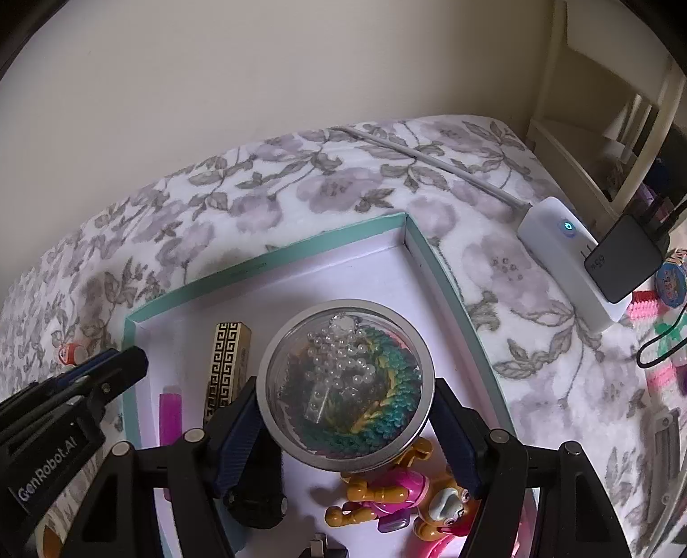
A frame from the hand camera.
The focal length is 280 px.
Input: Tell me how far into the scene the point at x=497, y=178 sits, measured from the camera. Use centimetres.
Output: 23.7 cm.
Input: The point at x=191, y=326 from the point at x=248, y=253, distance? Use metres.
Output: 0.074 m.
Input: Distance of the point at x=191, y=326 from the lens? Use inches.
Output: 7.3 in.
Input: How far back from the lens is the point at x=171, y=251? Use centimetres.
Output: 23.1 cm.
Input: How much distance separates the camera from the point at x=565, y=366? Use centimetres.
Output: 13.9 cm.
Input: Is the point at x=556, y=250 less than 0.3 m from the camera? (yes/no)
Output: Yes.
